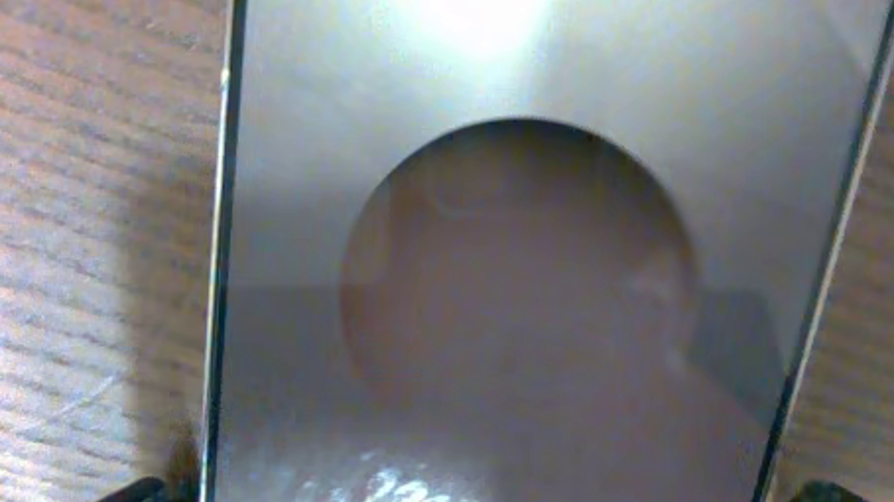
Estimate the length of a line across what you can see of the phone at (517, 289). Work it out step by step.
Physical span ≈ 8.6 cm
Opposite edges: (214, 287), (824, 292)
Span in the image = sqrt((824 - 214)^2 + (292 - 287)^2) = 610 px
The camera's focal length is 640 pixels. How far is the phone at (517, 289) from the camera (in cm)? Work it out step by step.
Distance = focal length * physical span / span in the image = 640 * 8.6 / 610 = 9.0 cm
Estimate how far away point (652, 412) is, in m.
0.10
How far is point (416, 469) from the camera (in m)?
0.10
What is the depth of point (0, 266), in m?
0.09
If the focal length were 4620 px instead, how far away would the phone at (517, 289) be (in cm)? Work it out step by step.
Distance = focal length * physical span / span in the image = 4620 * 8.6 / 610 = 65.1 cm
